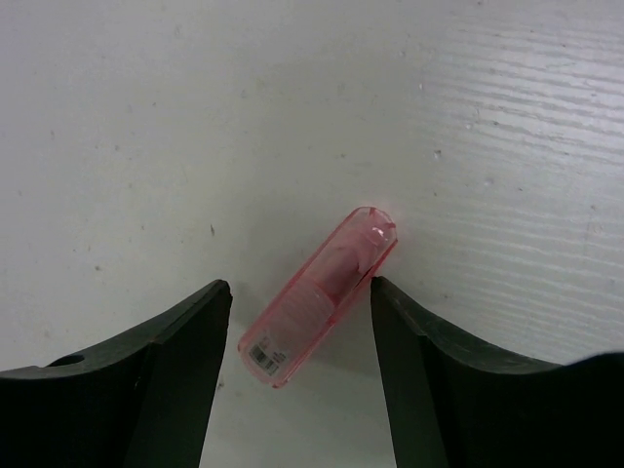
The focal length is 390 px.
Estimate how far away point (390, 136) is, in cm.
14.2
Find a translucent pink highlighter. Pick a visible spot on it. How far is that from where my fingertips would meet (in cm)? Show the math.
Where the fingertips would meet: pixel (300, 286), depth ≈ 14.9 cm
Translucent pink highlighter: pixel (317, 296), depth ≈ 14.9 cm
Ahead = object depth − fingertip depth = 14.9 − 14.9 = 0.0 cm
Right of the fingertips ≈ 0.7 cm
Down from the fingertips ≈ 0.4 cm
Distance = √(ahead² + right² + down²) = √(0.0² + 0.7² + 0.4²) = 0.8 cm
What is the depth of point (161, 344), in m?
0.084
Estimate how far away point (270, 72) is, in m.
0.155
